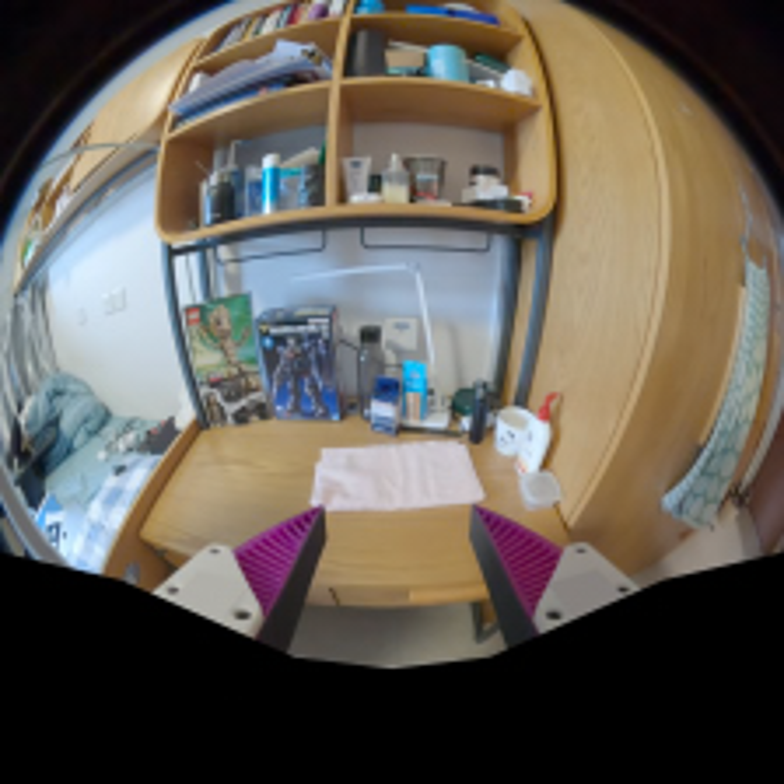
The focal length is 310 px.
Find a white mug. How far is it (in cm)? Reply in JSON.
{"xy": [509, 432], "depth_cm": 66.6}
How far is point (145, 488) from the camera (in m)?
0.513
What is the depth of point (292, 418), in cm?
83.3
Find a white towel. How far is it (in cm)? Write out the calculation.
Location: (400, 474)
Edge pixels: (316, 476), (477, 476)
Size in pixels = 477 − 316 = 161 px
Real size ≈ 35.7 cm
Distance = focal length × real size / size in pixels = 310 × 35.7 / 161 = 68.7 cm
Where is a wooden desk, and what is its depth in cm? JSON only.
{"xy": [246, 474], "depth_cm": 64.8}
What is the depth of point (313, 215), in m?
0.481
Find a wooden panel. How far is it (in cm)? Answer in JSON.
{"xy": [631, 316], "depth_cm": 33.1}
